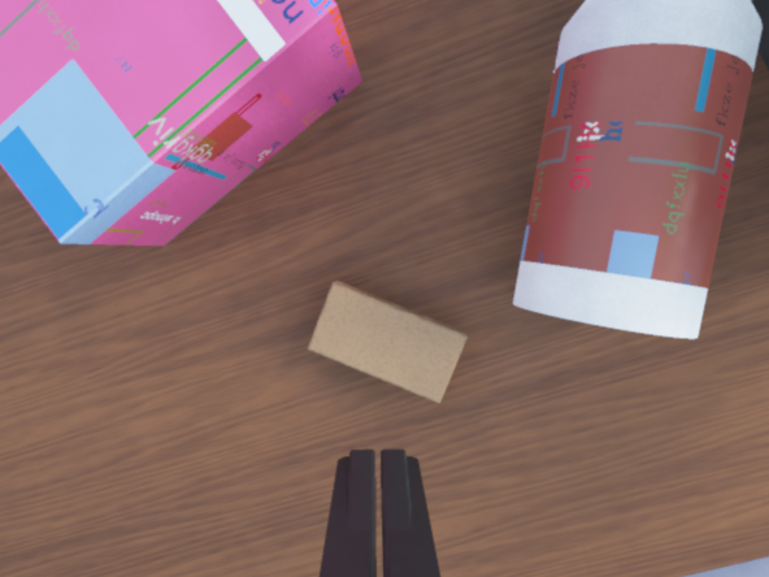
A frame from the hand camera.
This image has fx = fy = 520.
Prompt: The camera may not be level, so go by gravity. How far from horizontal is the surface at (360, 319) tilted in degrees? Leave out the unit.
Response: 0

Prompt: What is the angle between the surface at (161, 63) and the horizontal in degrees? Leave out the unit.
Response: 0

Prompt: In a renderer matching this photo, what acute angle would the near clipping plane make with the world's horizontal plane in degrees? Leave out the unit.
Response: 6

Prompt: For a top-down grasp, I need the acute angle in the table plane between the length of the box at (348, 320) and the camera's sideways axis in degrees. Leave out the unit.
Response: 21

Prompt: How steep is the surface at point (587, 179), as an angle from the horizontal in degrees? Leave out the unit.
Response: 40

